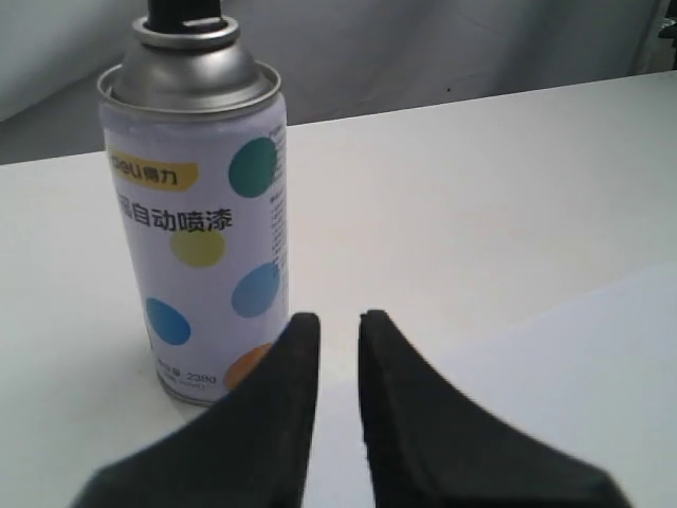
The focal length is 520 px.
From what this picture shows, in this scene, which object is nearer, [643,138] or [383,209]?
[383,209]

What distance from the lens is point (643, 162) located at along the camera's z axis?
1.460ft

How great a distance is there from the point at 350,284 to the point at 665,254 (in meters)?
0.207

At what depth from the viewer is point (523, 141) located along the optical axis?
466 millimetres

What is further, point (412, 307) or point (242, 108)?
point (412, 307)

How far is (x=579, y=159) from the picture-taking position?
44.3 cm

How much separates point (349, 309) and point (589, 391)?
0.120 metres

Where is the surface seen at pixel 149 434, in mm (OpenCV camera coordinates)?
(-76, 83, 214)

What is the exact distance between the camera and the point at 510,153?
1.459ft

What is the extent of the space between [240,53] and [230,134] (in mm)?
28

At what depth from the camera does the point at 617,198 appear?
15.46 inches

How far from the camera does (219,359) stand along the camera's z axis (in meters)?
0.205

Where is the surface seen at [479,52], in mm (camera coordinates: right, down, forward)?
(233, -290, 853)

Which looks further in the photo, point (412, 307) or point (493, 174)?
point (493, 174)

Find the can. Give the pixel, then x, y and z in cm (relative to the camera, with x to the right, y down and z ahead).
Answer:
(202, 234), at (-4.4, 0.1, 17.1)

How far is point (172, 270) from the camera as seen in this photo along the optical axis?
0.181m

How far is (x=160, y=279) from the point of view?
186mm

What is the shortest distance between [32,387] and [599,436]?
9.64 inches
